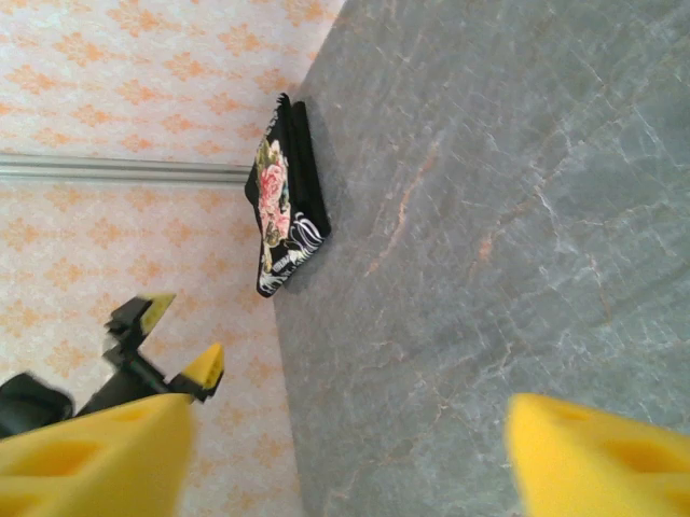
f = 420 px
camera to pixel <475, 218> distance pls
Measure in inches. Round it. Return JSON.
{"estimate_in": 13}
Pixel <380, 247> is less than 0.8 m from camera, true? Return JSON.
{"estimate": true}
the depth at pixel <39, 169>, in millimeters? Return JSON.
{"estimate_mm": 712}
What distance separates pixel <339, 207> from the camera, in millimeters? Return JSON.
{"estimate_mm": 532}
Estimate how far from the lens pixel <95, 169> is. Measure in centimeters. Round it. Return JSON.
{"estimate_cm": 75}
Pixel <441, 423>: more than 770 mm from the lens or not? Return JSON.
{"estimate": false}
